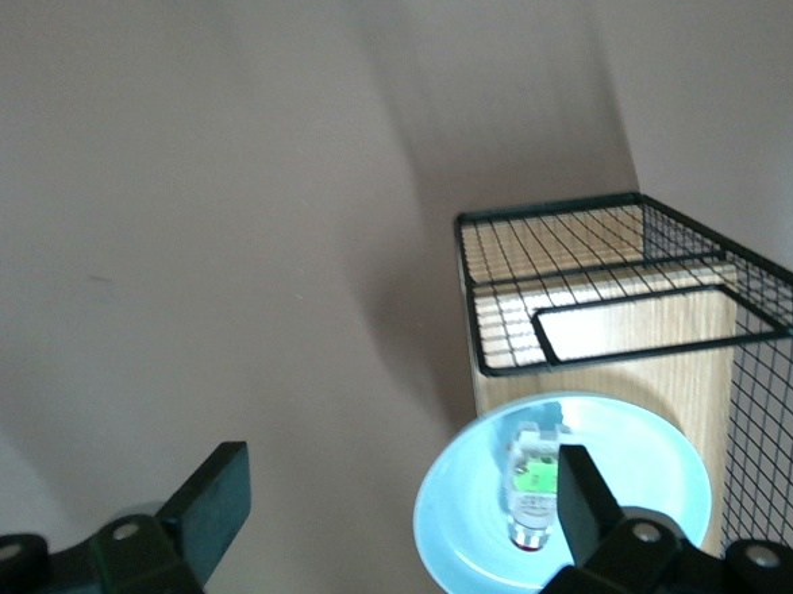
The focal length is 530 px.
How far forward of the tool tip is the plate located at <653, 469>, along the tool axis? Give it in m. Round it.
0.16 meters.
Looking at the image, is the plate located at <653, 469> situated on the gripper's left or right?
Right.
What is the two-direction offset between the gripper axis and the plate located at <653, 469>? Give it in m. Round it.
0.15 meters to the right, then 0.08 meters down.
